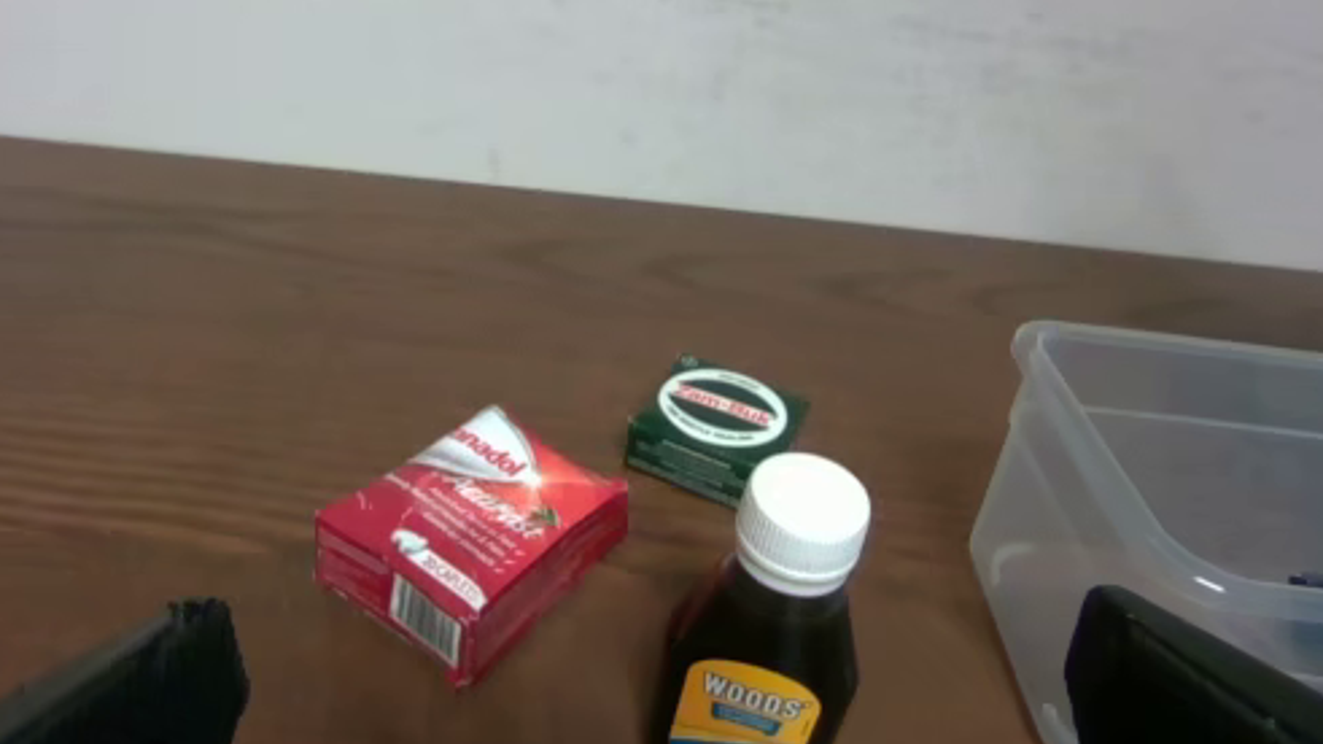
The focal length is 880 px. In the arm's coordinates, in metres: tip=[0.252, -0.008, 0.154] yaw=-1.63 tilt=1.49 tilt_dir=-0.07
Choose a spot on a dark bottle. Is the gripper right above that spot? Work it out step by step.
Dark bottle: pixel (755, 680)
Where the gripper would land: below the image
Offset right in the image: about 0.046 m
Offset up in the image: about 0.080 m
Image right, in the arm's axes = (cos(yaw), sin(yaw)) = (cos(-1.63), sin(-1.63)) = (-0.059, -0.998)
Image up, in the arm's axes = (-sin(yaw), cos(yaw)) = (0.998, -0.059)
Move = offset right * image right + offset up * image up = 0.046 * (-0.059, -0.998) + 0.080 * (0.998, -0.059) = (0.077, -0.051) m
Target = tip + move = (0.252, -0.008) + (0.077, -0.051) = (0.329, -0.059) m
Length of the move = sqrt(0.077^2 + (-0.051)^2) = 0.092 m
Lined up (within 0.02 m)? 0.092 >= 0.02, so no
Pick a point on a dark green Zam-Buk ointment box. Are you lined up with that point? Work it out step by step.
Dark green Zam-Buk ointment box: pixel (720, 419)
Where the gripper would land: below the image
Offset right in the image: about 0.056 m
Offset up in the image: about 0.235 m
Image right, in the arm's axes = (cos(yaw), sin(yaw)) = (cos(-1.63), sin(-1.63)) = (-0.059, -0.998)
Image up, in the arm's axes = (-sin(yaw), cos(yaw)) = (0.998, -0.059)
Move = offset right * image right + offset up * image up = 0.056 * (-0.059, -0.998) + 0.235 * (0.998, -0.059) = (0.231, -0.070) m
Target = tip + move = (0.252, -0.008) + (0.231, -0.070) = (0.483, -0.078) m
Length of the move = sqrt(0.231^2 + (-0.070)^2) = 0.241 m
Lined up (within 0.02 m)? 0.241 >= 0.02, so no
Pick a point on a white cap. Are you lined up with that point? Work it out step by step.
White cap: pixel (804, 513)
Where the gripper would land: below the image
Offset right in the image: about 0.048 m
Offset up in the image: about 0.088 m
Image right, in the arm's axes = (cos(yaw), sin(yaw)) = (cos(-1.63), sin(-1.63)) = (-0.059, -0.998)
Image up, in the arm's axes = (-sin(yaw), cos(yaw)) = (0.998, -0.059)
Move = offset right * image right + offset up * image up = 0.048 * (-0.059, -0.998) + 0.088 * (0.998, -0.059) = (0.085, -0.053) m
Target = tip + move = (0.252, -0.008) + (0.085, -0.053) = (0.337, -0.061) m
Length of the move = sqrt(0.085^2 + (-0.053)^2) = 0.100 m
Lined up (within 0.02 m)? 0.100 >= 0.02, so no
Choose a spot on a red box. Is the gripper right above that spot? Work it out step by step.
Red box: pixel (462, 540)
Where the gripper would land: below the image
Offset right in the image: about -0.037 m
Offset up in the image: about 0.142 m
Image right, in the arm's axes = (cos(yaw), sin(yaw)) = (cos(-1.63), sin(-1.63)) = (-0.059, -0.998)
Image up, in the arm's axes = (-sin(yaw), cos(yaw)) = (0.998, -0.059)
Move = offset right * image right + offset up * image up = -0.037 * (-0.059, -0.998) + 0.142 * (0.998, -0.059) = (0.144, 0.029) m
Target = tip + move = (0.252, -0.008) + (0.144, 0.029) = (0.396, 0.021) m
Length of the move = sqrt(0.144^2 + 0.029^2) = 0.147 m
Lined up (within 0.02 m)? 0.147 >= 0.02, so no
